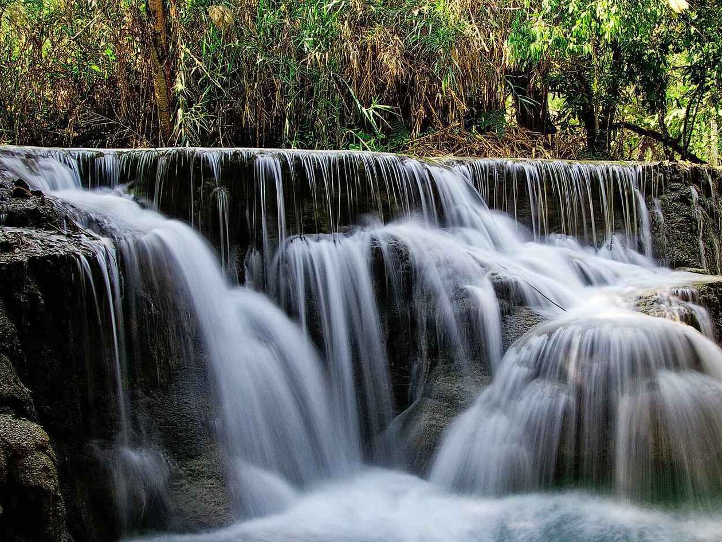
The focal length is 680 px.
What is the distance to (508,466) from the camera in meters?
4.02

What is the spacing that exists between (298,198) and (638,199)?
380cm

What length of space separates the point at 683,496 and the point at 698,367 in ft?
2.83

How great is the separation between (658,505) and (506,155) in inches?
243

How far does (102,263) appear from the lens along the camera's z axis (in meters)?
3.67

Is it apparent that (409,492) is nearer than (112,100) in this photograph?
Yes

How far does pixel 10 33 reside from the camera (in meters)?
8.16

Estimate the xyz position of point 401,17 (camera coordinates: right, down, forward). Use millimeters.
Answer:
(533, -3272, 8820)

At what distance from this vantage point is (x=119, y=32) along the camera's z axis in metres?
8.12

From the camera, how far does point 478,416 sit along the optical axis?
4.34 meters

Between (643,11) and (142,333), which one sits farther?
(643,11)

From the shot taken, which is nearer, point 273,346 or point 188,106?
point 273,346

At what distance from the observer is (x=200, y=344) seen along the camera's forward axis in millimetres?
4313

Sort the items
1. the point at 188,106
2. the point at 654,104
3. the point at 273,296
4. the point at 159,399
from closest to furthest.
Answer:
the point at 159,399 → the point at 273,296 → the point at 188,106 → the point at 654,104

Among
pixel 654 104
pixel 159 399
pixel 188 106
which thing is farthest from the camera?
pixel 654 104

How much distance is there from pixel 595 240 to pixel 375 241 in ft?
9.34

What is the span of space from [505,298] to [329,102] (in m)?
4.11

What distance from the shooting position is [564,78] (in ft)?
33.4

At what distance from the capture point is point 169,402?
404cm

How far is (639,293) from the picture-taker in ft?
16.4

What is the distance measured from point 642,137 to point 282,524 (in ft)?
36.8

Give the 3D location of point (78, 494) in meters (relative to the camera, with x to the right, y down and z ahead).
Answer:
(-1.36, 1.08, 3.39)

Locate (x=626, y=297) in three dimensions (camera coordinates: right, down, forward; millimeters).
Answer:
(2011, 200, 5080)
